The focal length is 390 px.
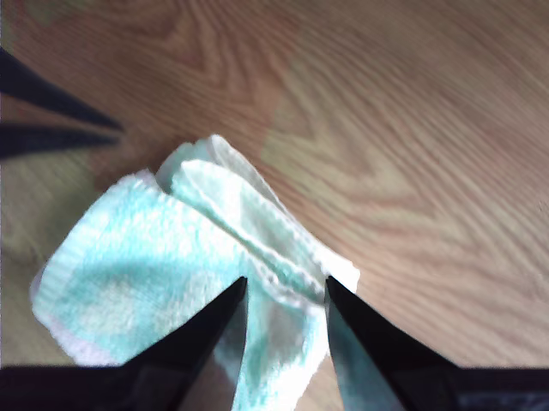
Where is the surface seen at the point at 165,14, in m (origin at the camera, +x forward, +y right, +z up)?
(0.220, -0.065, 0.109)

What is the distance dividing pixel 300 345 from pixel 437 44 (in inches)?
5.95

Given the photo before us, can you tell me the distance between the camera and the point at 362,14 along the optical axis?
194 mm

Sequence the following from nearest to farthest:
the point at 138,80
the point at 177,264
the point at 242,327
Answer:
the point at 242,327, the point at 177,264, the point at 138,80

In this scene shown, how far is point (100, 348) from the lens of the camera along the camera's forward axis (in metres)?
0.175

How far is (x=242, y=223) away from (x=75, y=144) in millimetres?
78

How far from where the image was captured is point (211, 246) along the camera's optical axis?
17.3 centimetres

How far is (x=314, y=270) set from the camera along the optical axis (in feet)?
0.549

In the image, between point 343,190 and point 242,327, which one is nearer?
point 242,327

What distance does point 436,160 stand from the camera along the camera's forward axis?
0.185 m

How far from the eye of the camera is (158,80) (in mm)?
221

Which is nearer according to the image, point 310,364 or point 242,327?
point 242,327

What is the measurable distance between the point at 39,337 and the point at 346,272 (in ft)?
0.648

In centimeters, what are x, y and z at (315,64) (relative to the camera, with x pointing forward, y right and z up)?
(19.9, 1.8, 7.3)

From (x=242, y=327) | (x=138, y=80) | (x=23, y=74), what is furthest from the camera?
(x=138, y=80)

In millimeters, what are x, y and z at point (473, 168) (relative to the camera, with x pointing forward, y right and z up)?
(181, 90, 18)

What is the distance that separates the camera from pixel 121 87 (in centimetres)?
22.7

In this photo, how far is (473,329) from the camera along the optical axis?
180 mm

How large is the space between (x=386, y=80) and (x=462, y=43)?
0.122 ft

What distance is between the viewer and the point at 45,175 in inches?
9.44

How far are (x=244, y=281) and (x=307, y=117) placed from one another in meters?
0.106

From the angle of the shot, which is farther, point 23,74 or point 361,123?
point 361,123

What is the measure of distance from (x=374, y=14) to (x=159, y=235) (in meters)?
0.149
